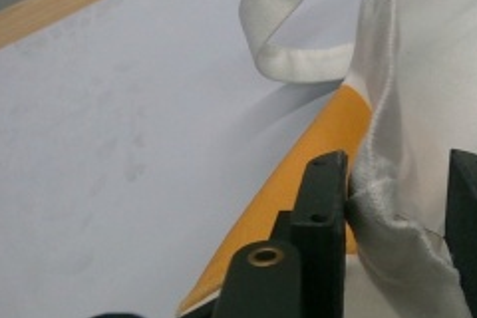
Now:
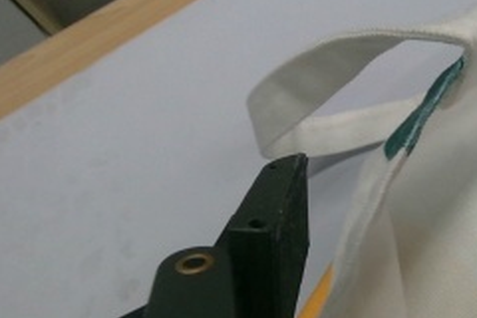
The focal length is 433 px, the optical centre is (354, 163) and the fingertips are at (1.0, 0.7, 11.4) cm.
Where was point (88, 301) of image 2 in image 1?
[100, 179]
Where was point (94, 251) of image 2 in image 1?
[110, 140]
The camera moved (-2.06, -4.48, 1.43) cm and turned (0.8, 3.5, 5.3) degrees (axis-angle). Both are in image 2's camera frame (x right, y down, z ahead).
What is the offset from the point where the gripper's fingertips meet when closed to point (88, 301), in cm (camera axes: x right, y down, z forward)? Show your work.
Match in image 1: (100, 179)
Lens distortion: small
Without the rotation = (100, 179) rotated by (-0.8, -3.5, -5.3) degrees = (66, 211)
Shift in y = 211 - 301 = -90 px
Pixels from centre = 211 - 163 = 48 px
Depth = (focal length * move down - pixels from centre * move ahead) / shift = (433 * (-4.48) - 48 * 1.43) / (-90) = (-1939.84 - 68.64) / (-90) = -2008.48 / (-90) = 22.3 cm
Right of the camera = (x - centre x) * depth / focal length = (88 - 354) * 22.3 / 433 = -13.7 cm
Down from the camera = (y - centre y) * depth / focal length = (301 - 163) * 22.3 / 433 = 7.1 cm
From the fingertips = (right, down, depth) - fingertips = (-13.7, 7.1, 22.3) - (1.0, 0.7, 11.4) = (-14.7, 6.4, 10.9) cm
Would the fingertips close on that exact spot? no
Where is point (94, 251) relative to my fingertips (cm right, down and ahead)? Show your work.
Match in image 1: (110, 140)
Lens distortion: small
Without the rotation = (110, 140) rotated by (-0.8, -3.5, -5.3) degrees = (73, 170)
Shift in y = 170 - 251 = -81 px
Pixels from centre = 170 - 163 = 7 px
Depth = (focal length * move down - pixels from centre * move ahead) / shift = (433 * (-4.48) - 7 * 1.43) / (-81) = (-1939.84 - 10.01) / (-81) = -1949.85 / (-81) = 24.1 cm
Right of the camera ≈ -14.6 cm
Down from the camera ≈ 5.0 cm
From the fingertips = (right, down, depth) - fingertips = (-14.6, 5.0, 24.1) - (1.0, 0.7, 11.4) = (-15.6, 4.3, 12.7) cm
Would the fingertips close on that exact spot? no
